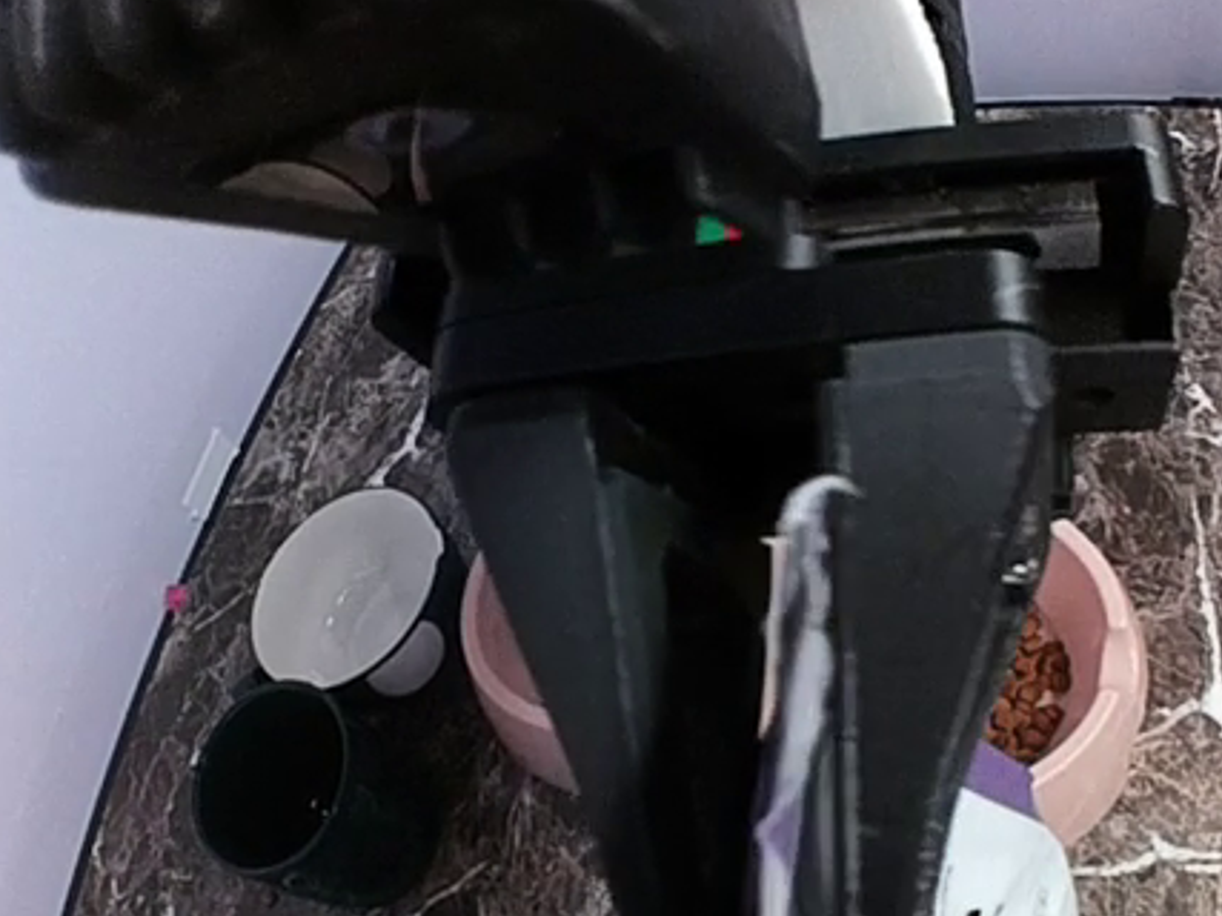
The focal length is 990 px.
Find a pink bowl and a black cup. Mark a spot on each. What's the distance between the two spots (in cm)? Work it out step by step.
Pink bowl: at (1080, 780), depth ≈ 34.0 cm
Black cup: at (296, 802), depth ≈ 42.2 cm
Difference across the image ≈ 33.5 cm
Depth difference = 42.2 − 34.0 = 8.2 cm
Straight-line distance = √(difference across the image² + depth difference²) = √(33.5² + 8.2²) = 34.5 cm
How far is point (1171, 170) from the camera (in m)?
0.095
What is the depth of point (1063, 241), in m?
0.105
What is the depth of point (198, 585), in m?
0.565
